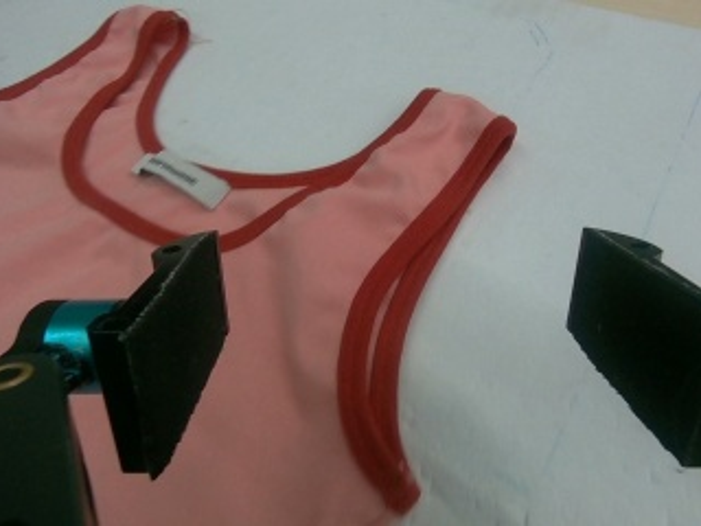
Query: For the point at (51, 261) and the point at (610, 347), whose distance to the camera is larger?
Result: the point at (51, 261)
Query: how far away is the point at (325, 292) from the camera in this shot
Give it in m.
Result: approximately 0.183 m
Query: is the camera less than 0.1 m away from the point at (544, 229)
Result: no
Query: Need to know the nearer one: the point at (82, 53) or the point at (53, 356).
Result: the point at (53, 356)
